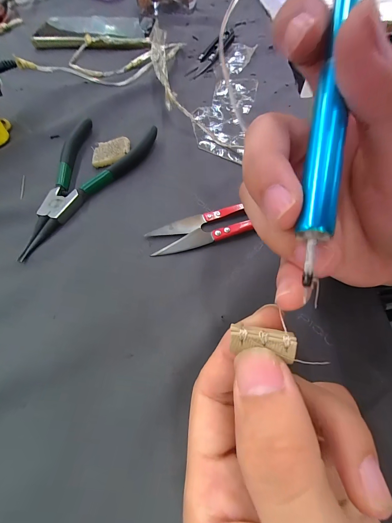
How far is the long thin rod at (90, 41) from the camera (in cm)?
33.6
